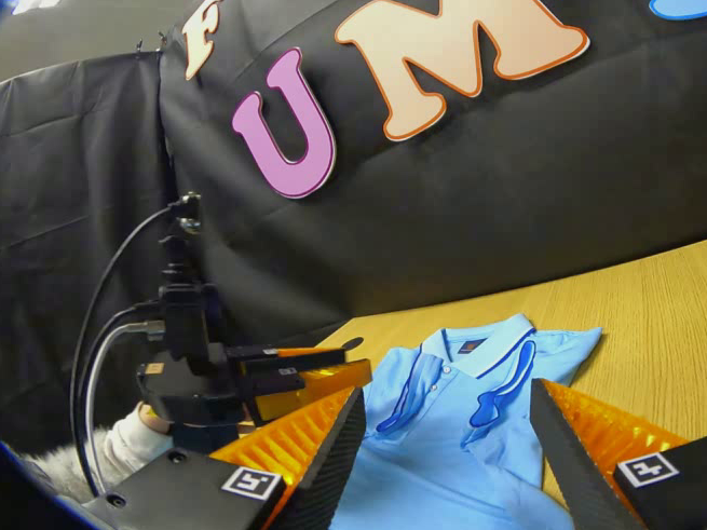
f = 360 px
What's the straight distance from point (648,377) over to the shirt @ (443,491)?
I'd say 20.5 centimetres.

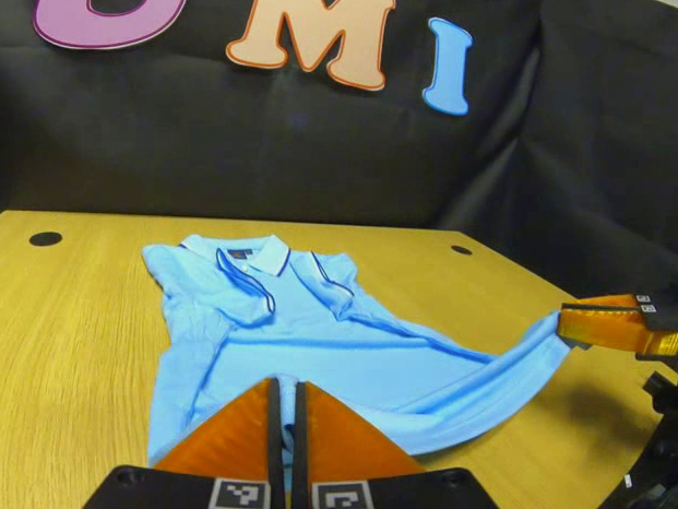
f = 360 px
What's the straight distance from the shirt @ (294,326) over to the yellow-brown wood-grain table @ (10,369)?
I'd say 26.6 centimetres.

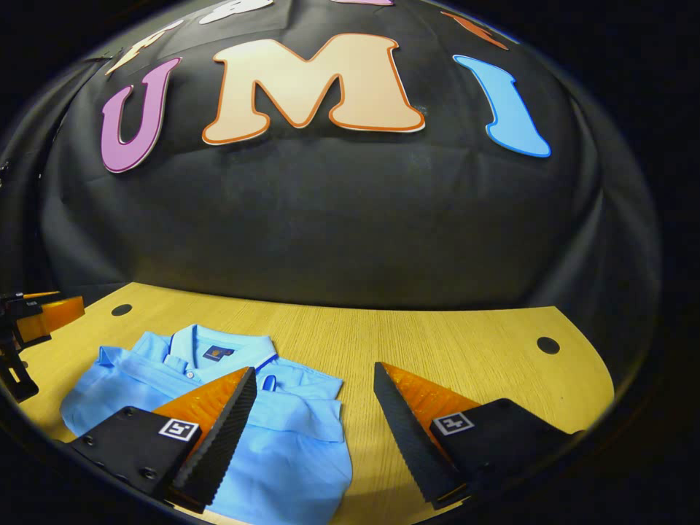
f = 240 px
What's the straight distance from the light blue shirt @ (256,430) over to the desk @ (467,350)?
I'd say 30.8 centimetres.

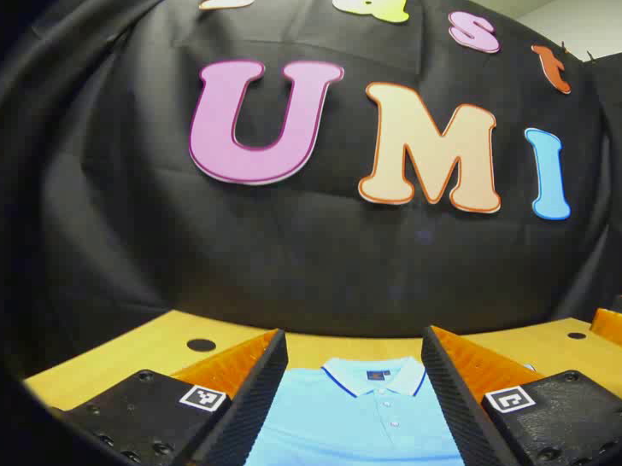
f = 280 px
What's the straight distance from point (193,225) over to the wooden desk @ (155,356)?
I'd say 30.4 centimetres.

